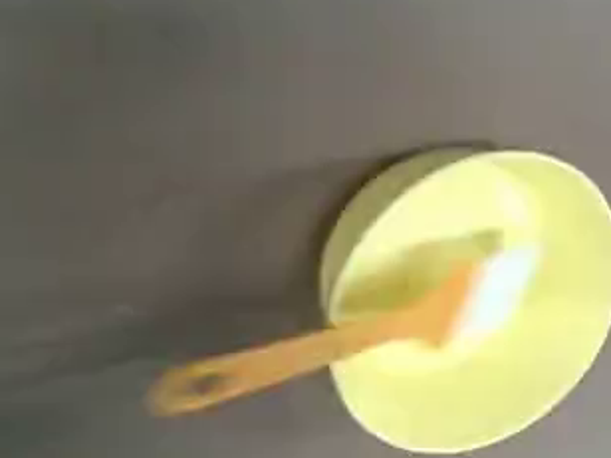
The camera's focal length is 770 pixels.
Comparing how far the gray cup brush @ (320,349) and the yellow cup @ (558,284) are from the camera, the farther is the yellow cup.
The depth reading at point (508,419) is 11.5 inches.
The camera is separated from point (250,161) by 10.6 inches.
